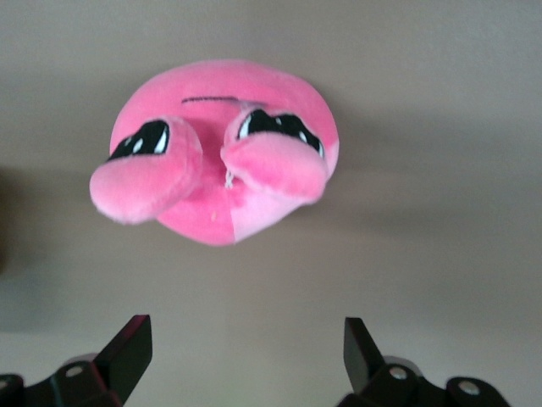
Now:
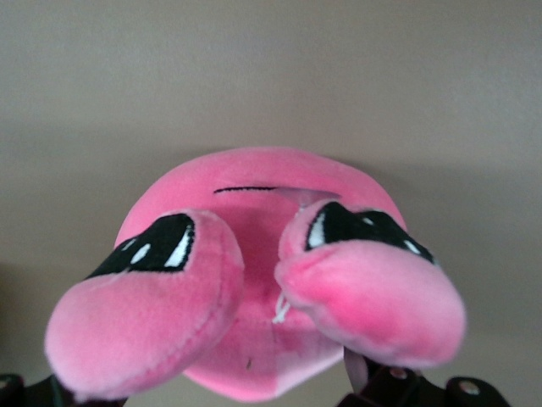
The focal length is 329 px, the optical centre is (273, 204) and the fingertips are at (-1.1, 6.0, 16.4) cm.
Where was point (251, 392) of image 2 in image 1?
[218, 238]
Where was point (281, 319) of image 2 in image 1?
[230, 184]
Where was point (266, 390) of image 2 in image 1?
[228, 236]
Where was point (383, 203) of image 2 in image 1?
[313, 106]
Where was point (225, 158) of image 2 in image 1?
[189, 72]
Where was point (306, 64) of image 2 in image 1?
out of view
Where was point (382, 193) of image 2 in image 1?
[315, 98]
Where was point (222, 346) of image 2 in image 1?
[195, 206]
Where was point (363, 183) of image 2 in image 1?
[298, 90]
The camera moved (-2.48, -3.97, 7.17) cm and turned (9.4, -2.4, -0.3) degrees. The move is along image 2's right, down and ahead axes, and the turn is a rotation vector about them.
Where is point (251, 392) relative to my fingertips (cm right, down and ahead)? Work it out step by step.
Same point in image 1: (218, 238)
Lens distortion: small
Corrected for the turn = (218, 238) rotated by (-9.4, 2.4, 0.3) degrees = (230, 293)
Disparity in y = 293 - 392 = -99 px
Pixels from centre = 293 - 204 = 89 px
Depth = (focal length × move down - pixels from centre × move ahead) / disparity = (329 × (-3.97) - 89 × 7.17) / (-99) = (-1306.13 - 638.13) / (-99) = -1944.26 / (-99) = 19.6 cm
Right of the camera = (x - centre x) × depth / focal length = (251 - 273) × 19.6 / 329 = -1.3 cm
Down from the camera = (y - centre y) × depth / focal length = (392 - 204) × 19.6 / 329 = 11.2 cm
From the fingertips = (right, down, depth) - fingertips = (-1.3, 11.2, 19.6) - (-1.1, 6.0, 16.4) = (-0.2, 5.2, 3.2) cm
Would the fingertips close on that exact spot? no
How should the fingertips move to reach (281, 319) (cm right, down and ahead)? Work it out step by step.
Same point in image 1: (230, 184)
Lens distortion: small
Corrected for the turn = (230, 184) rotated by (-9.4, 2.4, 0.3) degrees = (244, 238)
Disparity in y = 238 - 319 = -81 px
Pixels from centre = 238 - 204 = 34 px
Depth = (focal length × move down - pixels from centre × move ahead) / disparity = (329 × (-3.97) - 34 × 7.17) / (-81) = (-1306.13 - 243.78) / (-81) = -1549.91 / (-81) = 19.1 cm
Right of the camera = (x - centre x) × depth / focal length = (281 - 273) × 19.1 / 329 = 0.5 cm
Down from the camera = (y - centre y) × depth / focal length = (319 - 204) × 19.1 / 329 = 6.7 cm
From the fingertips = (right, down, depth) - fingertips = (0.5, 6.7, 19.1) - (-1.1, 6.0, 16.4) = (1.6, 0.7, 2.7) cm
Would the fingertips close on that exact spot? no
